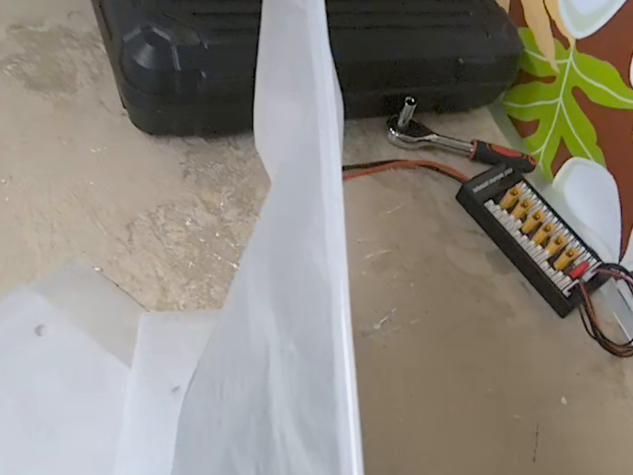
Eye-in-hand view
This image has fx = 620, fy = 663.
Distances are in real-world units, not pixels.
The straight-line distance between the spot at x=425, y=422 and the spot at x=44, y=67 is 15.5in.
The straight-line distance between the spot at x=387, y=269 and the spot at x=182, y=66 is 8.0in.
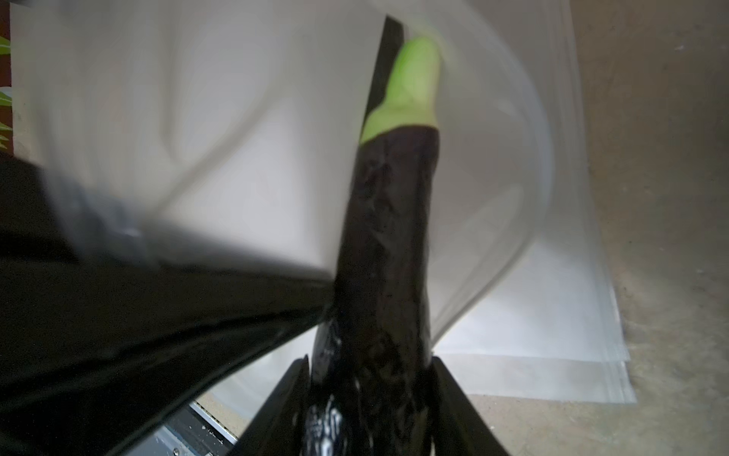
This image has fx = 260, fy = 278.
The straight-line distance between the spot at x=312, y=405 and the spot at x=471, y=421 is 1.7in.
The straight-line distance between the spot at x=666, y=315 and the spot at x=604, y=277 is 1.3in.
